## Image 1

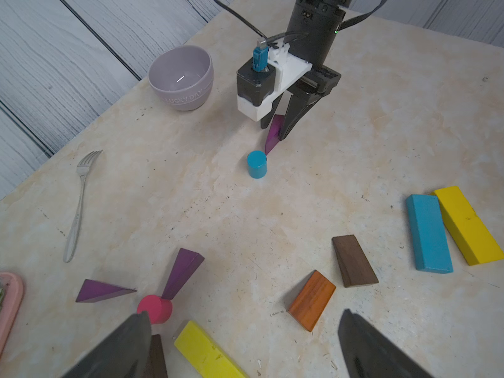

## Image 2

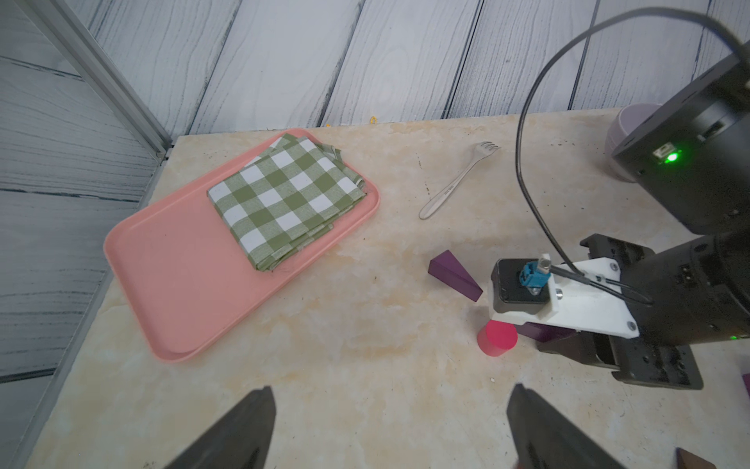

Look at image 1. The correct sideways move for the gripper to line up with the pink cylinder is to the left.
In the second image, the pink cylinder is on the right.
